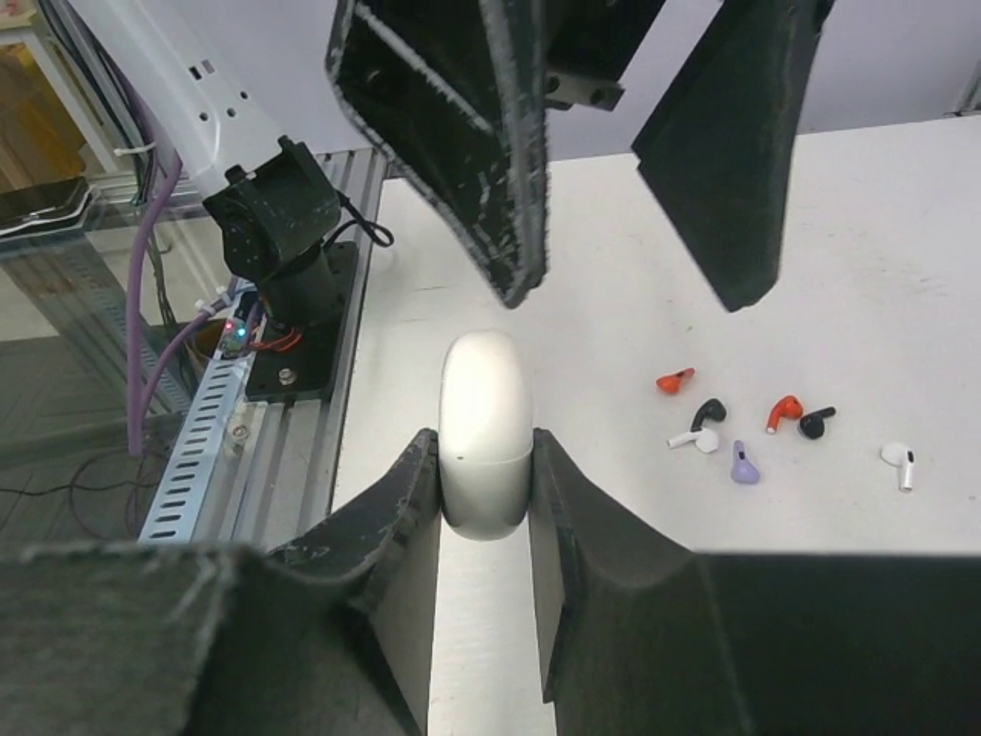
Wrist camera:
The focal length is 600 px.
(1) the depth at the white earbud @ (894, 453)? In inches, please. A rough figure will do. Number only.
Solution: 15
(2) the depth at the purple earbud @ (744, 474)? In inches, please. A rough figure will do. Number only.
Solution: 15
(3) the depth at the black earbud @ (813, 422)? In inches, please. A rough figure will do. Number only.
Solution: 15
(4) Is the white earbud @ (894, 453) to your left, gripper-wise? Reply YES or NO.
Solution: NO
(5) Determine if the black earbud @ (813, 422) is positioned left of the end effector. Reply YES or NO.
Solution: NO
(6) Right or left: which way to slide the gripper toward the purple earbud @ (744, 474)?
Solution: right
